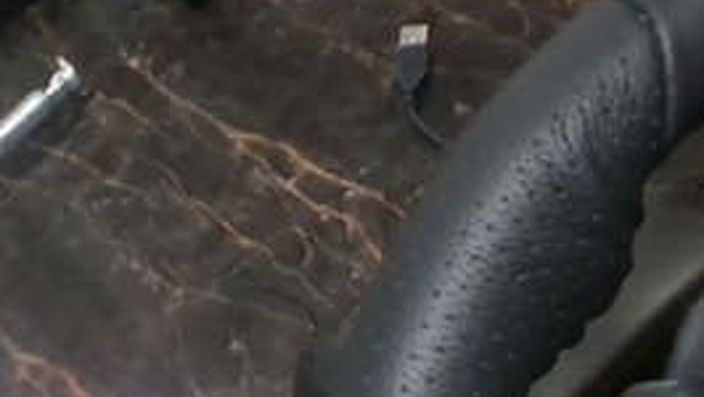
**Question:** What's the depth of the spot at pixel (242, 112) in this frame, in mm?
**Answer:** It's roughly 588 millimetres from the lens.

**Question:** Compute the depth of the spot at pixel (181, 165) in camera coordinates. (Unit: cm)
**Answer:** Roughly 58.0 centimetres.

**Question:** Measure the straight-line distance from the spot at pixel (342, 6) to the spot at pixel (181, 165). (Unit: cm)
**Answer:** It's about 11.5 centimetres.

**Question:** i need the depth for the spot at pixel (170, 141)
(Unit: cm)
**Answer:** Around 59.1 centimetres.

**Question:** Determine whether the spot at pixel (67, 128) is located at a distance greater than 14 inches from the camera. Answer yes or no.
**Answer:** yes

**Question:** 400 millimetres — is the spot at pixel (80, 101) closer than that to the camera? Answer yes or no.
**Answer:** no

